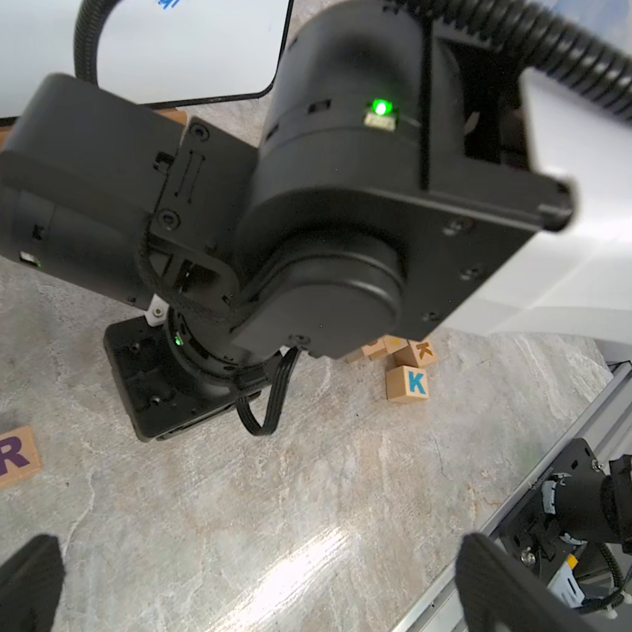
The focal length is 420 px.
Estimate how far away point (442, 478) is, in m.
0.437
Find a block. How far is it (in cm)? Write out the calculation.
Position in the image: (8, 452)
Edges: (2, 434), (18, 481)
Apparent span = √((18 - 2)² + (481 - 434)²) = 50 px
Real span ≈ 3.0 cm
Distance = focal length · real span / apparent span = 420 · 3.0 / 50 = 25.2 cm
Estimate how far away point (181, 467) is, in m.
0.335
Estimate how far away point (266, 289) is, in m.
0.109
